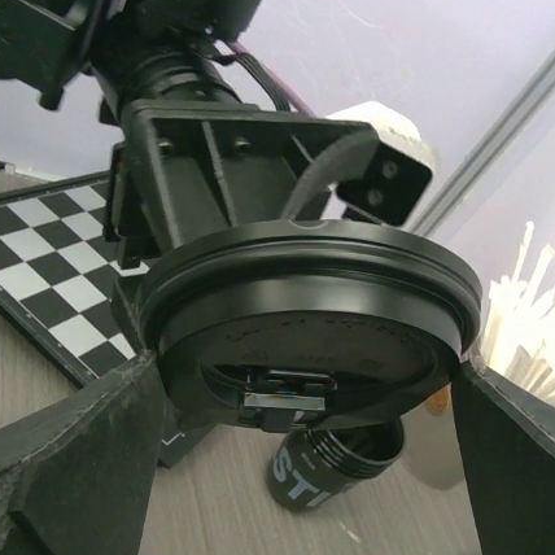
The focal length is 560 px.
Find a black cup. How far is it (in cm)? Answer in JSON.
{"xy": [326, 459], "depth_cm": 44.1}
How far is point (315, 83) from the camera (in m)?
0.73
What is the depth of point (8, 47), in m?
0.24
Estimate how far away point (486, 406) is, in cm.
11.8
